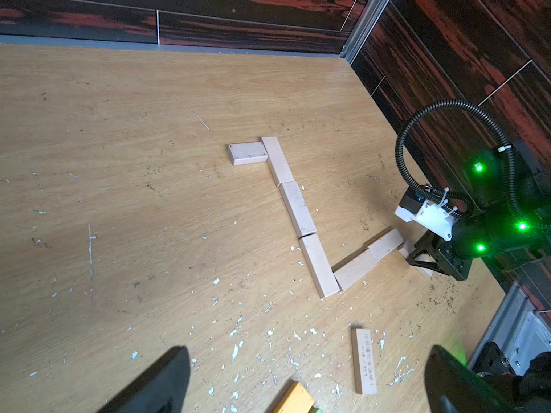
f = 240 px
<question>To line the hand up with the yellow block at (286, 409), how far left or right, and how far up or down?</question>
<answer>left 0.017 m / down 0.211 m</answer>
<question>Operator question: how far should I jog the arm left/right and up/down to center on the loose pale block at (363, 362)?</question>
<answer>right 0.085 m / down 0.225 m</answer>
<question>Estimate depth: the yellow block at (286, 409).</question>
<answer>0.272 m</answer>
<question>How far forward until the jaws are level with the loose pale block at (363, 362)?</question>
<answer>0.154 m</answer>
